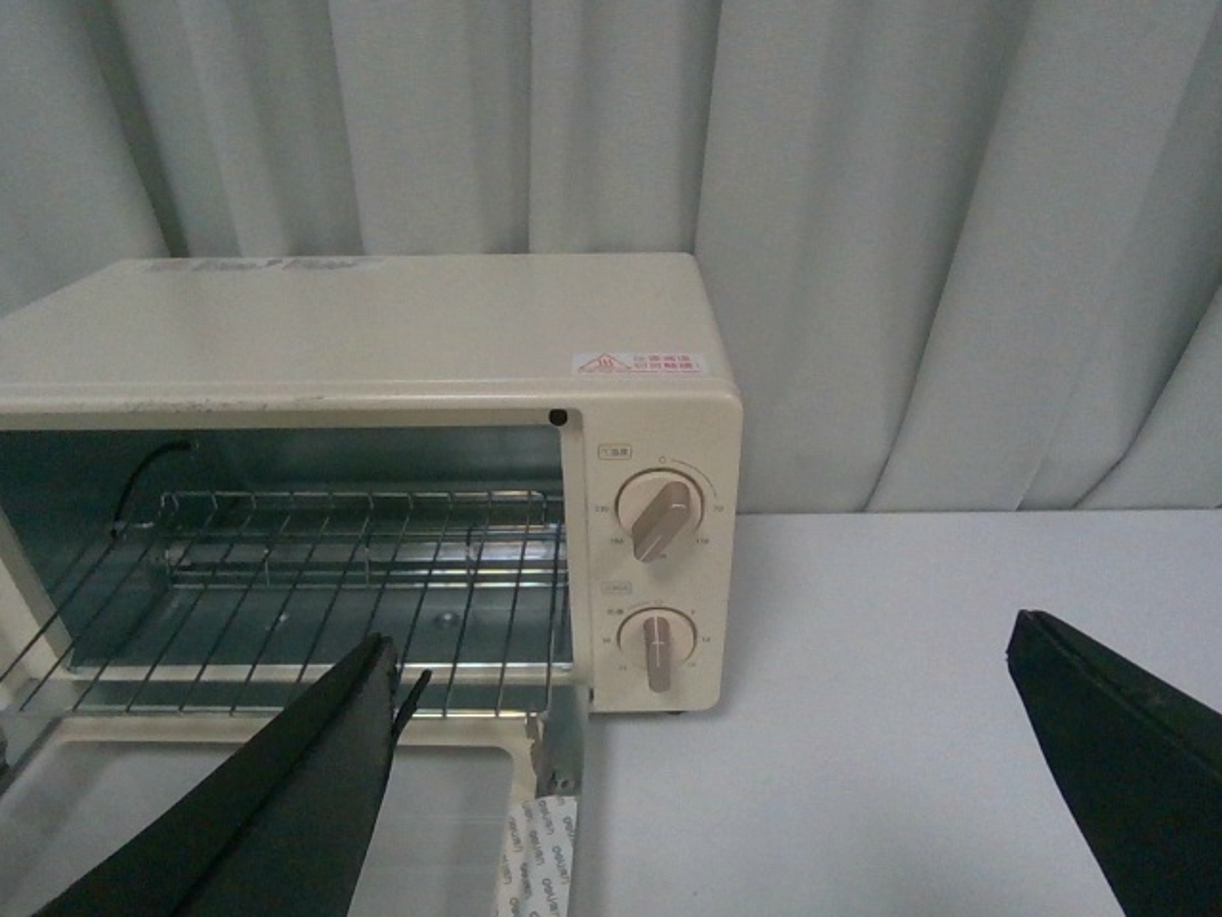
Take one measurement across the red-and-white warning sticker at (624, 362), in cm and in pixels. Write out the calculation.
Real span ≈ 5.4 cm
Edge pixels: (573, 362), (705, 362)
Span in the image = 705 − 573 = 132 px
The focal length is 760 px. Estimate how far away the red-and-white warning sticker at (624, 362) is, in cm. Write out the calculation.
Depth = focal length × real span / span in the image = 760 × 5.4 / 132 = 31.1 cm
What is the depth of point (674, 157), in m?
0.437
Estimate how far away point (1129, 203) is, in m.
0.418
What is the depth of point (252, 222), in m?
0.446
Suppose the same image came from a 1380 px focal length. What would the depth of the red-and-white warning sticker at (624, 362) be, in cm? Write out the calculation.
Depth = focal length × real span / span in the image = 1380 × 5.4 / 132 = 56.5 cm
